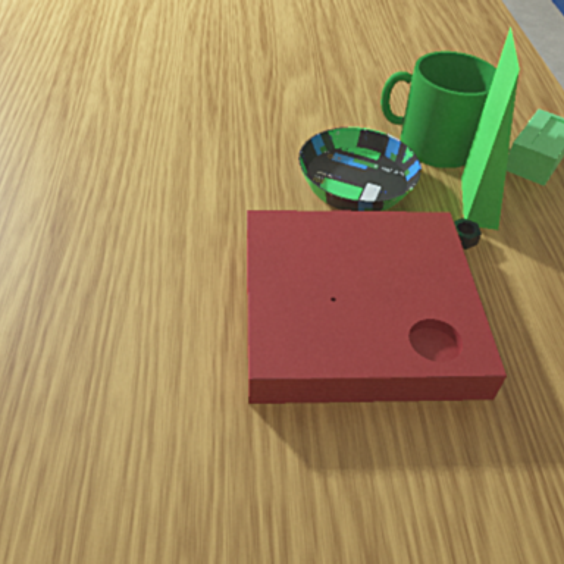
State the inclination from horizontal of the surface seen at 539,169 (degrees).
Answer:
89
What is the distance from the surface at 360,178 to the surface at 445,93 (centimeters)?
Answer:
11.3
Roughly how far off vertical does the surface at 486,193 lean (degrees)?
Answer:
0
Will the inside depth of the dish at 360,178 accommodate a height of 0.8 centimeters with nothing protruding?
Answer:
Yes
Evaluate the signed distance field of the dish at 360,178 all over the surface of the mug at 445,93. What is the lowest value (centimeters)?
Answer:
1.6
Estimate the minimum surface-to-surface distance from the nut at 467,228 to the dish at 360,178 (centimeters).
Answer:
4.9
